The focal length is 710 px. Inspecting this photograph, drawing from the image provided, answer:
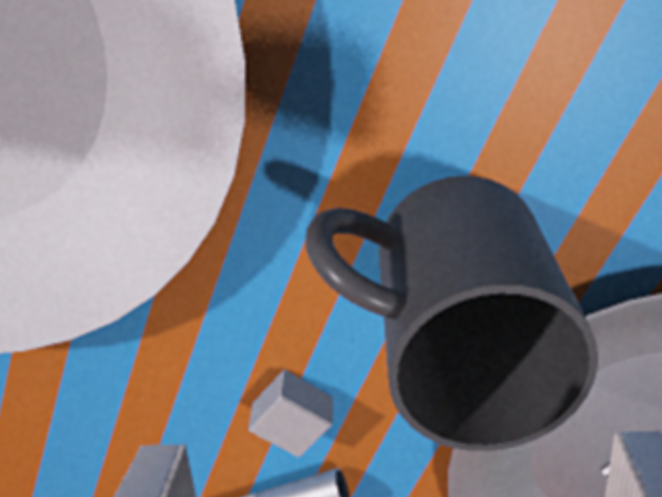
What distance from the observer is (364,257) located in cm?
31.3

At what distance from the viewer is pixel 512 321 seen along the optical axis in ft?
0.990

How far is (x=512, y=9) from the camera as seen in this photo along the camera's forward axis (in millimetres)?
260

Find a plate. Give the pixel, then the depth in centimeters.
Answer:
(40, 99), 27.9 centimeters

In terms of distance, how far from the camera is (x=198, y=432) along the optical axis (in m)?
0.365

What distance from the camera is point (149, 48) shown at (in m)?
0.262

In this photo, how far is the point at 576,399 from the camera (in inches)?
9.41

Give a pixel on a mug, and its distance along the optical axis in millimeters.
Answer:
[471,346], 301 millimeters

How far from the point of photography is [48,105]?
0.917 ft

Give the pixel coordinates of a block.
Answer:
(290, 413)

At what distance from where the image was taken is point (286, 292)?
1.060 feet
